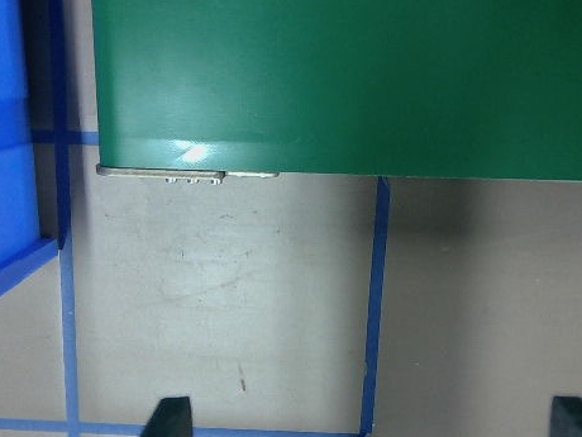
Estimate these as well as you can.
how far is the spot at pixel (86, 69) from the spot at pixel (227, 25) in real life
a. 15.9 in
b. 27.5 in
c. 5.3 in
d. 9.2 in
c
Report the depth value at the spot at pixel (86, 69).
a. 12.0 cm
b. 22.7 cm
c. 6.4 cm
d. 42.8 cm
d
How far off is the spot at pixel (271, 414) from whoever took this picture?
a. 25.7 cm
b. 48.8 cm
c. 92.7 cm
b
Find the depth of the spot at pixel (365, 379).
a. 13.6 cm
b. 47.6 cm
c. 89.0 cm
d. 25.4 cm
b
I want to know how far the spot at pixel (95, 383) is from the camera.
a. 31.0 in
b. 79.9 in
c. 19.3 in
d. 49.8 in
c
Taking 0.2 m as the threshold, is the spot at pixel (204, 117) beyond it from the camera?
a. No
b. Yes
b
